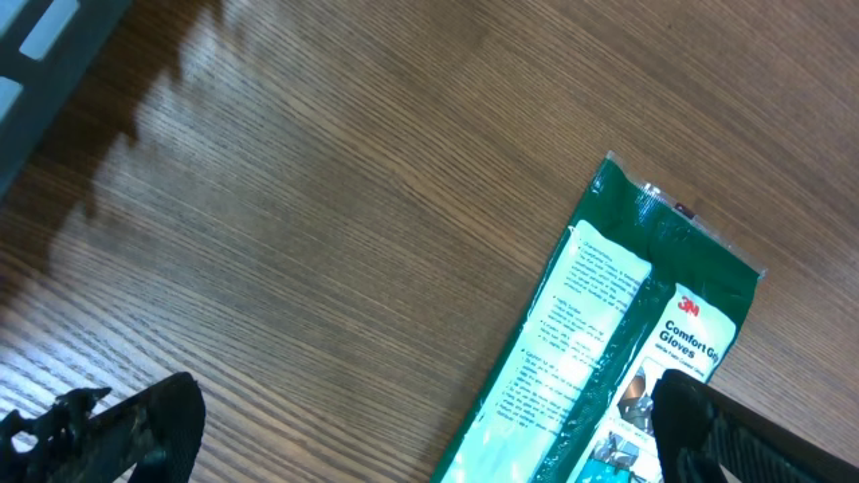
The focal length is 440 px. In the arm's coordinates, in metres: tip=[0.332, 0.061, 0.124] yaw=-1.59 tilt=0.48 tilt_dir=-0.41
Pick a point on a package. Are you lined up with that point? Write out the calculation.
Package: at (636, 310)
Going straight down, the gripper lands at: (378, 302)
Offset right in the picture ≈ 0.146 m
Offset up in the picture ≈ -0.006 m
Picture right, in the arm's axes = (cos(yaw), sin(yaw)) = (cos(-1.59), sin(-1.59)) = (-0.019, -1.000)
Picture up, in the arm's axes = (-sin(yaw), cos(yaw)) = (1.000, -0.019)
Move = offset right × picture right + offset up × picture up = 0.146 × (-0.019, -1.000) + (-0.006) × (1.000, -0.019) = (-0.009, -0.146) m
New position = tip + move = (0.332, 0.061) + (-0.009, -0.146) = (0.323, -0.085) m
Distance to move = √((-0.009)² + (-0.146)²) = 0.146 m
Lined up (within 0.02 m)? 0.146 ≥ 0.02, so no
